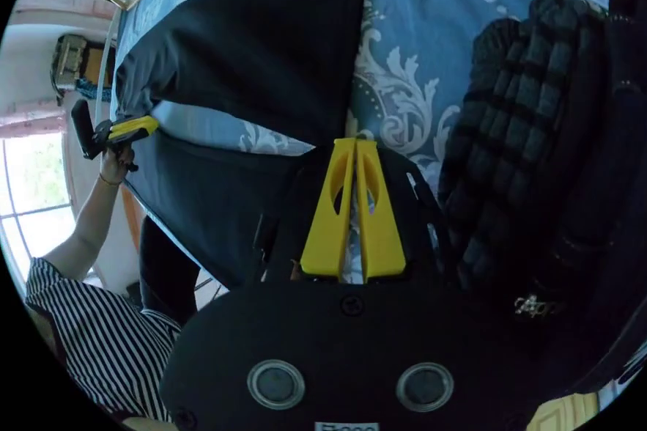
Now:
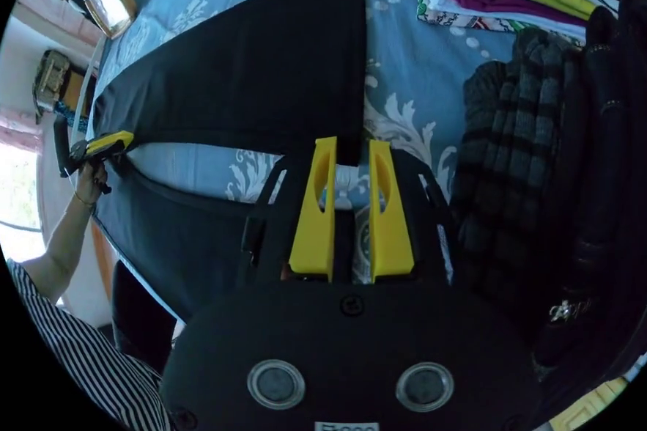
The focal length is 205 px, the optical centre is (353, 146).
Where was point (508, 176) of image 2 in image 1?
[503, 144]
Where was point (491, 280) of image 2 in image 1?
[472, 250]
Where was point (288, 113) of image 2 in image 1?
[293, 67]
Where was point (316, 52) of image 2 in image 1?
[321, 6]
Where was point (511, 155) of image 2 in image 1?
[509, 121]
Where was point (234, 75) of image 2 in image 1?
[244, 33]
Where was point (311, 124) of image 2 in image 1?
[314, 77]
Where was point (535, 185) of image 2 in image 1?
[529, 159]
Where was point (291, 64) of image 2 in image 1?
[297, 19]
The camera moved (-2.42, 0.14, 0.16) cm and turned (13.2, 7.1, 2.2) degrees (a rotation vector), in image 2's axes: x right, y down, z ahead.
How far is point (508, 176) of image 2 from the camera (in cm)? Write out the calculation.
In image 1: (503, 144)
Lens distortion: too large to triangulate
Estimated depth ≈ 11.1 cm
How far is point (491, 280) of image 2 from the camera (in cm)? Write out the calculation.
In image 1: (472, 250)
Lens distortion: too large to triangulate
Estimated depth ≈ 10.2 cm
